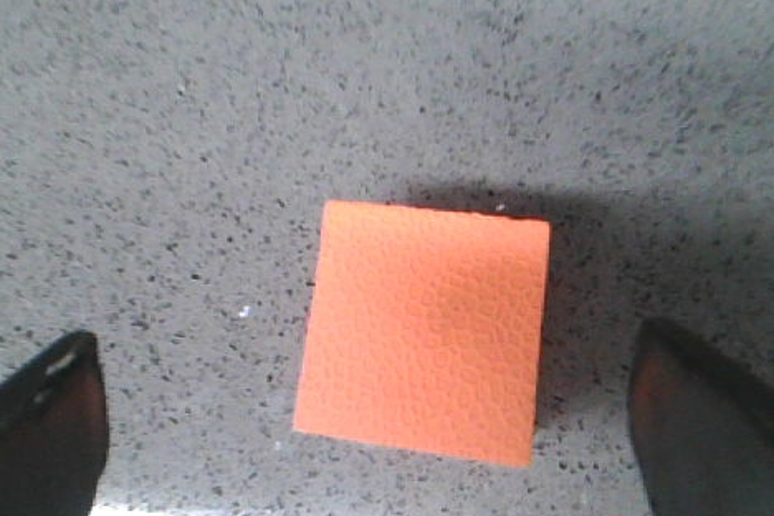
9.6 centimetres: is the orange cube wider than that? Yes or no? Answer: no
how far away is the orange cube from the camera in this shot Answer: around 20.8 centimetres
